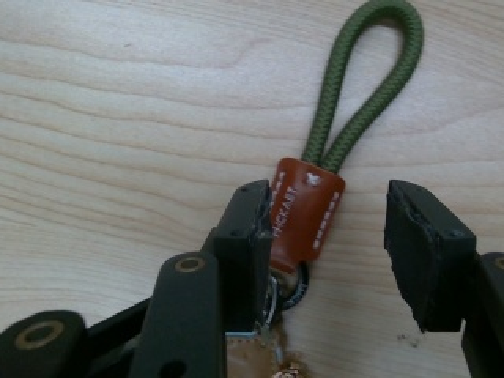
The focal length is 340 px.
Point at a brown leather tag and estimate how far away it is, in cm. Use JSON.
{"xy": [303, 213], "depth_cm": 11.8}
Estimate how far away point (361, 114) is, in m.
0.12
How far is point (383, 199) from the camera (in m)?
0.13
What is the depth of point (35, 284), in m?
0.13
